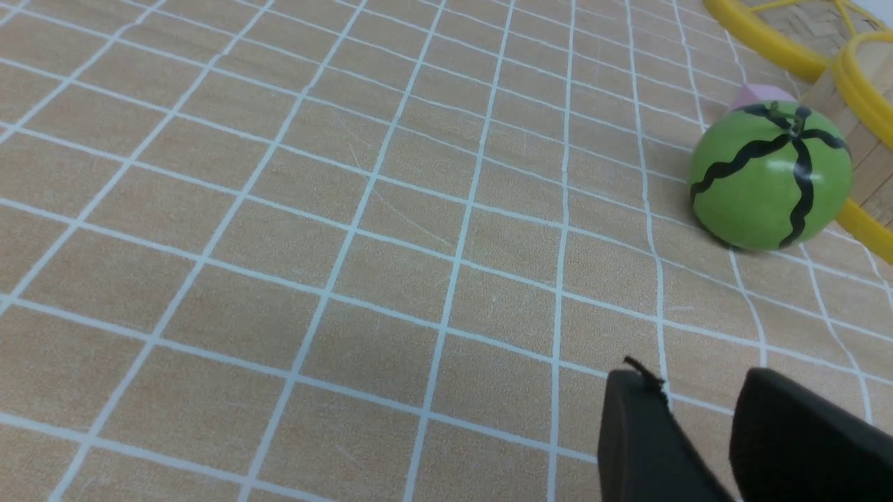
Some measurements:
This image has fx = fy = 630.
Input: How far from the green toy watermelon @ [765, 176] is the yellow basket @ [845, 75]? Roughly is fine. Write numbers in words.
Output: one hundred sixty millimetres
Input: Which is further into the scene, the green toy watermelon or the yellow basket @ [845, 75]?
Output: the yellow basket
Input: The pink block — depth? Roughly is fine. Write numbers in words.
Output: four hundred four millimetres
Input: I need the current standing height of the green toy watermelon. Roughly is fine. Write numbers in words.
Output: seventy-one millimetres
